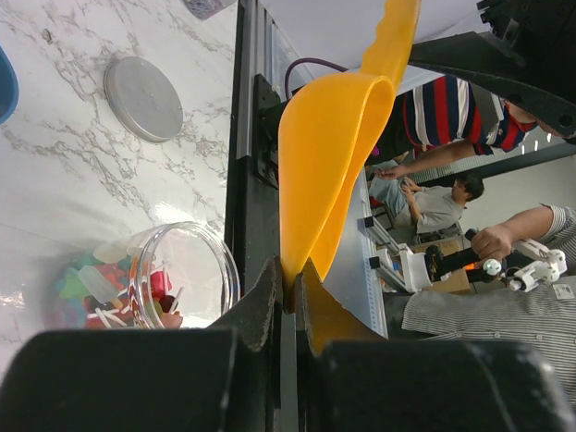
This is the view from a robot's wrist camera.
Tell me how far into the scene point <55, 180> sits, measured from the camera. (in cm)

Estimated at 27 cm.

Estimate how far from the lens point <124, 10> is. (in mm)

Point <124, 10> sits about 376 mm away.

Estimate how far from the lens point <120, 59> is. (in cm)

Roughly 34 cm from the viewpoint.

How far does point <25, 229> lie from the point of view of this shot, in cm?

24 cm.

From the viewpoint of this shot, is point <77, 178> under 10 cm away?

no

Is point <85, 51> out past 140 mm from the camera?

yes

